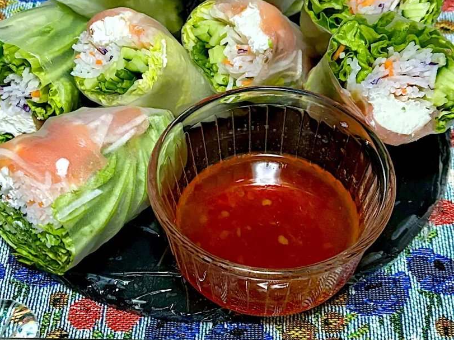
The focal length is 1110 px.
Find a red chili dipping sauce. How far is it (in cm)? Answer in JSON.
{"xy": [267, 211], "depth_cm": 44.1}
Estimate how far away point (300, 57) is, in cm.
48.7
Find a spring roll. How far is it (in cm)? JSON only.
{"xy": [70, 182], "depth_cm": 44.0}
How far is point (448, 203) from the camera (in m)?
0.47
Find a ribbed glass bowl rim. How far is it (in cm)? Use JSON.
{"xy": [298, 270], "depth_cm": 40.0}
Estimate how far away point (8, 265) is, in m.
0.46
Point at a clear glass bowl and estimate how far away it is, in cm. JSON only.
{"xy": [275, 136], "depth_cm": 46.7}
